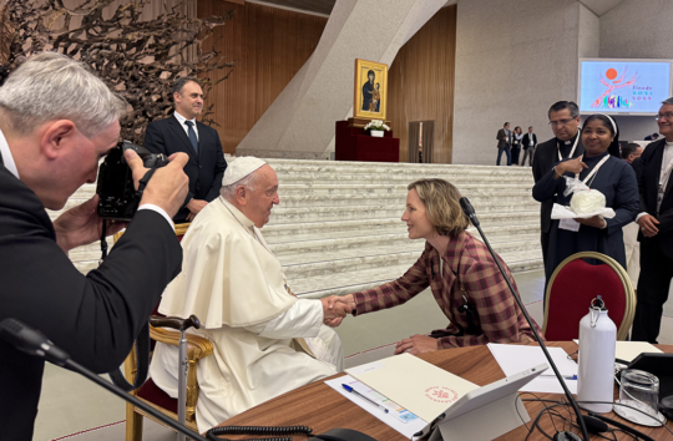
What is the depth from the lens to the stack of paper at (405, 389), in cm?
120.6
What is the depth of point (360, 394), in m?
1.145
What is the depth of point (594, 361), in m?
1.082
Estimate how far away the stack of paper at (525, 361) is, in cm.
136.5
